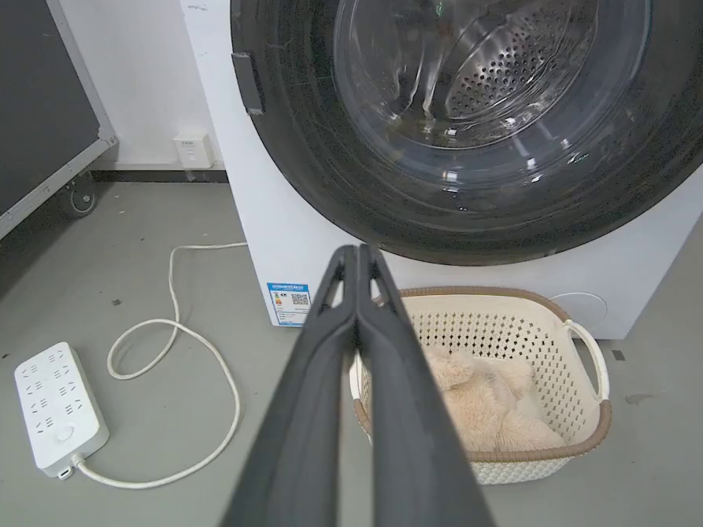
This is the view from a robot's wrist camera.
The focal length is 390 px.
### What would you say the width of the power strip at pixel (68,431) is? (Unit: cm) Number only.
10.5

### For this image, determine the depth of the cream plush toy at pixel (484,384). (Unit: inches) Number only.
19.7

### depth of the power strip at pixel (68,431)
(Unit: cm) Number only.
56.0

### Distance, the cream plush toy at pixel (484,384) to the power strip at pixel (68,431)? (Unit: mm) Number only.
612

